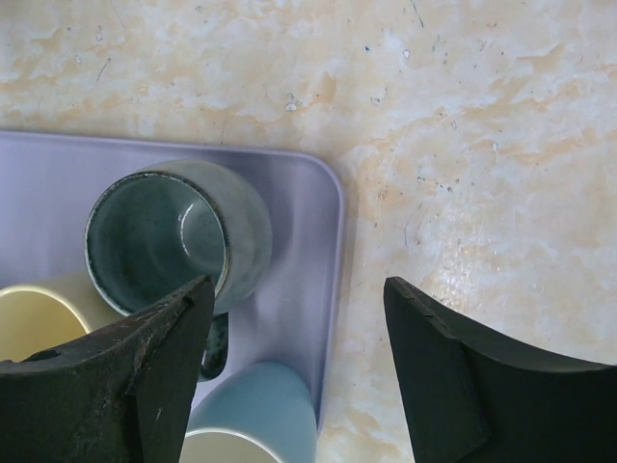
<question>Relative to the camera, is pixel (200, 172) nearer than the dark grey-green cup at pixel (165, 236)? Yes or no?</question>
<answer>yes</answer>
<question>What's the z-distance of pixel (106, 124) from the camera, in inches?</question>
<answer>11.1 in</answer>
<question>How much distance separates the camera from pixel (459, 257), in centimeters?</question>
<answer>25.6 cm</answer>
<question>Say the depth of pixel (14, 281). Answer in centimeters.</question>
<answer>30.2 cm</answer>
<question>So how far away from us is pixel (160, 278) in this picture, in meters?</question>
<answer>0.239 m</answer>
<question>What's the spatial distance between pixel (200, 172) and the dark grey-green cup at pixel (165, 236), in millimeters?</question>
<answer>81 mm</answer>
